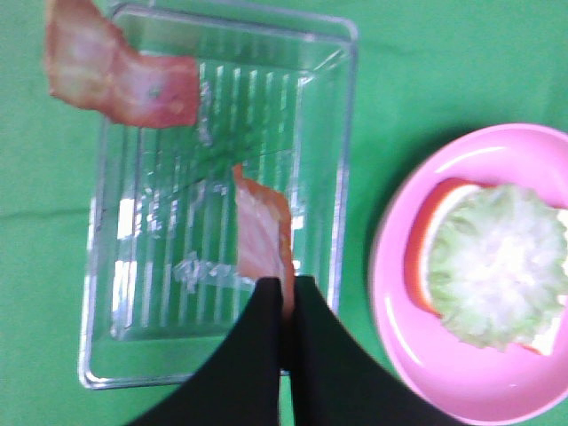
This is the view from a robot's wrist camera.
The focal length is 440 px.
Tell me the distance from the viewpoint to pixel (x=39, y=269). Roughly 254 mm.
What's the range from the camera to pixel (x=87, y=216)? Roughly 261 mm.
In terms of depth, which comes first from the camera: pixel (x=73, y=145) or pixel (x=506, y=209)? Pixel (x=73, y=145).
If I'm looking through this camera, how far away is pixel (x=409, y=44)? Roughly 310 mm.
